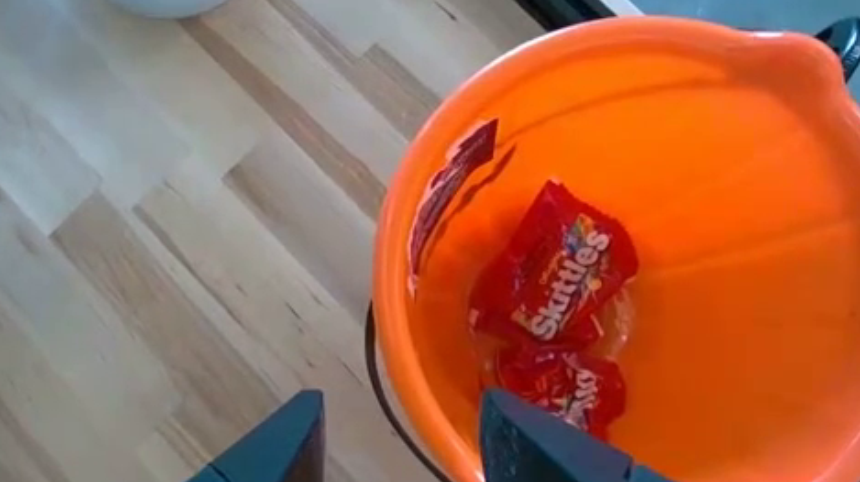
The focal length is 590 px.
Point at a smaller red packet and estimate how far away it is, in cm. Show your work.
Position in the image: (569, 382)
Edge pixels: (502, 348), (622, 408)
Size in the image = √((622 - 502)² + (408 - 348)²) = 134 px
Actual size ≈ 6.1 cm
Distance = focal length × actual size / size in the image = 590 × 6.1 / 134 = 26.9 cm
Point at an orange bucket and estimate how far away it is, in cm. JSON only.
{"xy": [692, 120], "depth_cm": 20.9}
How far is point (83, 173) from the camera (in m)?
0.33
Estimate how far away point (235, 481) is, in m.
0.07
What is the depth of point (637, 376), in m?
0.28
